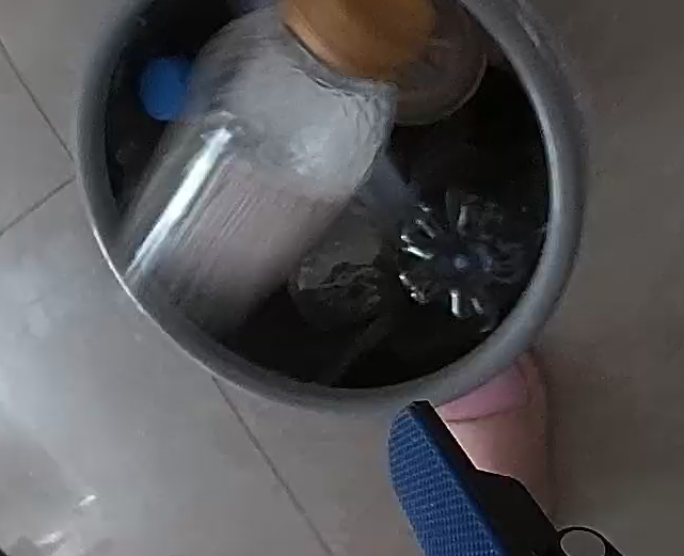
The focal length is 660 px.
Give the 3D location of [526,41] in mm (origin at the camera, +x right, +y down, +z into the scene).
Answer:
(65, -75, 202)

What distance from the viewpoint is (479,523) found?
9.1 centimetres

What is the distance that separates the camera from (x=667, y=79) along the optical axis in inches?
15.82

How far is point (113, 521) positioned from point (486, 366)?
2.520 feet

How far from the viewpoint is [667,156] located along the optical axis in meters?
0.425

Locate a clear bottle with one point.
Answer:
(259, 156)

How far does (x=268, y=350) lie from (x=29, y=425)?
674 mm

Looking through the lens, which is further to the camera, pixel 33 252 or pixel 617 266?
pixel 33 252

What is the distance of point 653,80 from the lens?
405 mm

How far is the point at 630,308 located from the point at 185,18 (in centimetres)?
39.5

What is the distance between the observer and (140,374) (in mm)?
691

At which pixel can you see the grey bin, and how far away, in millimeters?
(563, 145), 215 millimeters

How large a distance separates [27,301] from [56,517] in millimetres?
427

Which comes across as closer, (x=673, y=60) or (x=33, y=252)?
(x=673, y=60)

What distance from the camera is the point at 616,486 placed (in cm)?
55.8

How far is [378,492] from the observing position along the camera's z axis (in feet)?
2.120

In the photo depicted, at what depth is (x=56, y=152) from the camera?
0.594 m

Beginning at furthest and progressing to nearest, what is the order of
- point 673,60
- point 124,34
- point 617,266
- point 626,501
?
point 626,501, point 617,266, point 673,60, point 124,34

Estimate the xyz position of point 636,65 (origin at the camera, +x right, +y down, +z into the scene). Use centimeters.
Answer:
(21.1, -13.8, 40.4)
